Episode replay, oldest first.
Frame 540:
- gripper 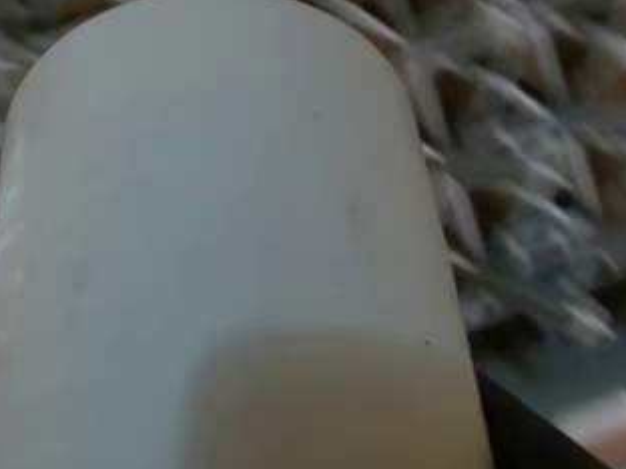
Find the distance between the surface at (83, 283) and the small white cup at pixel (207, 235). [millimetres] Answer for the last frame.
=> 15
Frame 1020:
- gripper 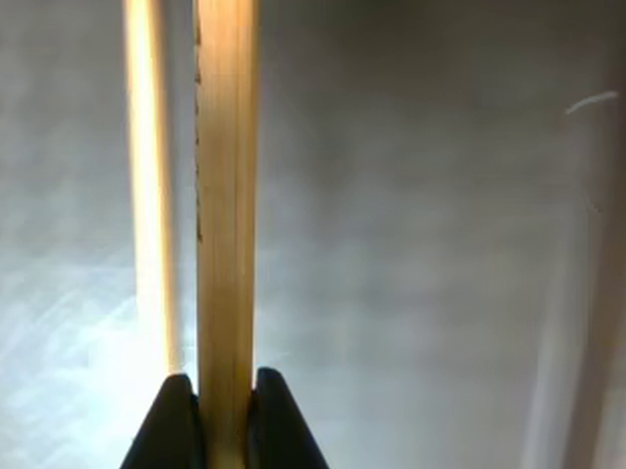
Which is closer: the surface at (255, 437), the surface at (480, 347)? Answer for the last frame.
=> surface at (255, 437)
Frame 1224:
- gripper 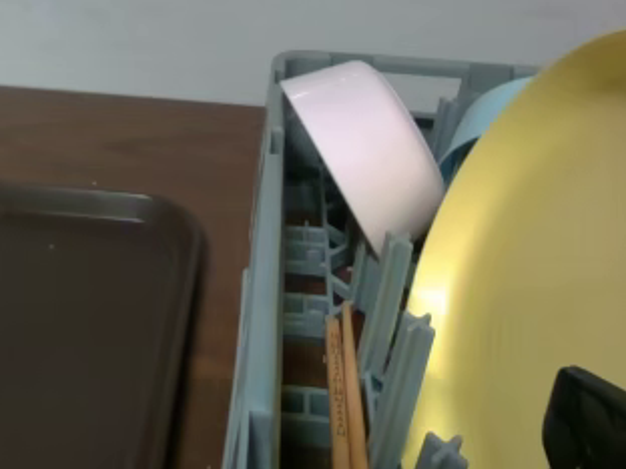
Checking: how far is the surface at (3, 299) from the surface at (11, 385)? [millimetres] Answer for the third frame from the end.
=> 11
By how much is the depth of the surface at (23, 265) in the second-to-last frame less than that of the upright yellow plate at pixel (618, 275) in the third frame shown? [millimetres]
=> 65
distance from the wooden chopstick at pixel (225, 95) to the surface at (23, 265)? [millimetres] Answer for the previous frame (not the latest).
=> 124
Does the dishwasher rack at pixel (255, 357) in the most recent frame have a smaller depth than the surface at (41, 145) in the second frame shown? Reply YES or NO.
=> NO
